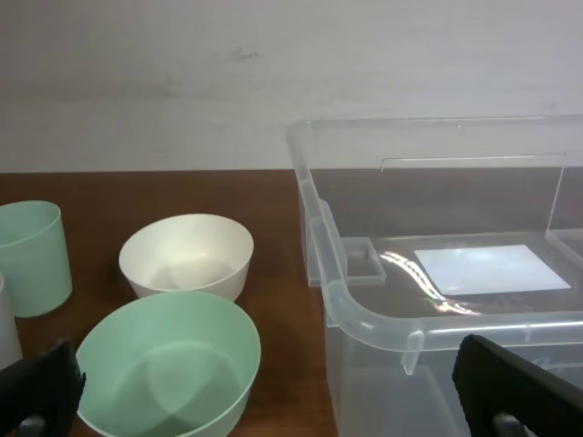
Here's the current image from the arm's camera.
**How much further from the camera does the surface at x=419, y=135 appear to be than the surface at x=13, y=340? Answer in metres. Digits only.**
0.133

**Distance of the surface at x=191, y=255 from the lens? Answer in metres. Digits only.**
0.400

**Let me check the distance from the surface at x=13, y=340 to the surface at x=419, y=135. Answer in metres. Digits only.**
0.382

